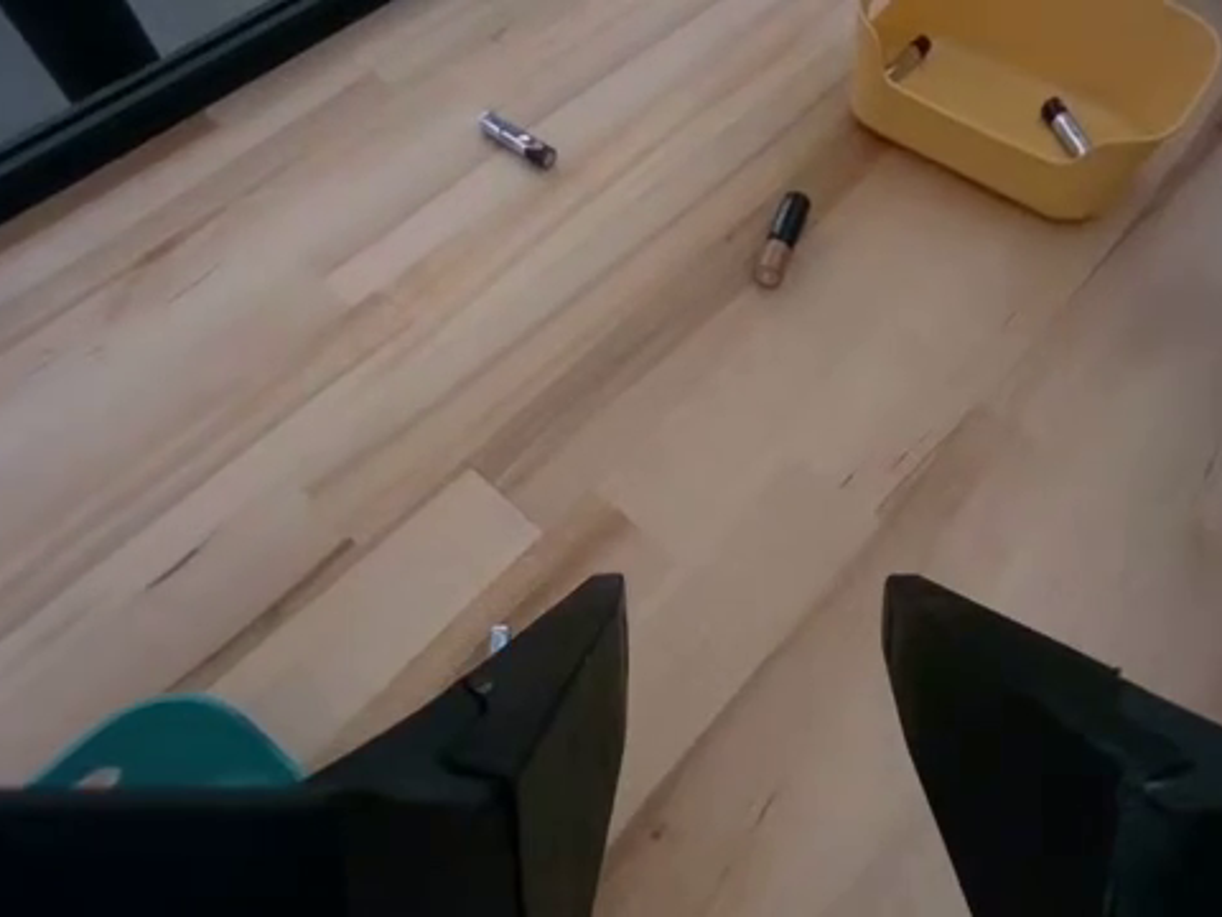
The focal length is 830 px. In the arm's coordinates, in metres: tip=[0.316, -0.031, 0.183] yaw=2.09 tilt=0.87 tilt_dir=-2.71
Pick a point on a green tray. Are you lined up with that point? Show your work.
Green tray: at (164, 747)
Going straight down, the gripper lands at: (656, 799)
Offset right in the image ≈ -0.145 m
Offset up in the image ≈ 0.009 m
Image right, in the arm's axes = (cos(yaw), sin(yaw)) = (cos(2.09), sin(2.09)) = (-0.496, 0.868)
Image up, in the arm's axes = (-sin(yaw), cos(yaw)) = (-0.868, -0.496)
Move = offset right × image right + offset up × image up = -0.145 × (-0.496, 0.868) + 0.009 × (-0.868, -0.496) = (0.064, -0.130) m
Target = tip + move = (0.316, -0.031) + (0.064, -0.130) = (0.380, -0.161) m
Distance to move = √(0.064² + (-0.130)²) = 0.145 m
Lined up (within 0.02 m)? 0.145 ≥ 0.02, so no
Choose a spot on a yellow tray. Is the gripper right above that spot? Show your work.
Yellow tray: at (1037, 92)
Going straight down, the gripper lands at: (656, 799)
Offset right in the image ≈ 0.193 m
Offset up in the image ≈ 0.342 m
Image right, in the arm's axes = (cos(yaw), sin(yaw)) = (cos(2.09), sin(2.09)) = (-0.496, 0.868)
Image up, in the arm's axes = (-sin(yaw), cos(yaw)) = (-0.868, -0.496)
Move = offset right × image right + offset up × image up = 0.193 × (-0.496, 0.868) + 0.342 × (-0.868, -0.496) = (-0.393, -0.002) m
Target = tip + move = (0.316, -0.031) + (-0.393, -0.002) = (-0.077, -0.033) m
Distance to move = √((-0.393)² + (-0.002)²) = 0.393 m
Lined up (within 0.02 m)? 0.393 ≥ 0.02, so no
